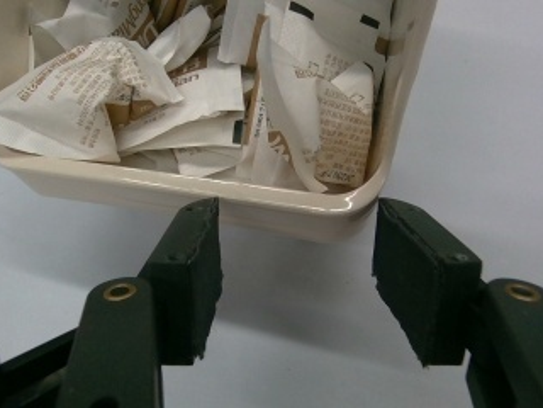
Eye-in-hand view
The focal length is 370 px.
In the real scene, the surface at (228, 107) and the surface at (124, 266) are separated by 8.8 cm, point to point.
The surface at (336, 388) sits 12.9 cm from the camera.
Checking the surface at (124, 266) against the surface at (228, 107), the one with less depth is the surface at (228, 107).
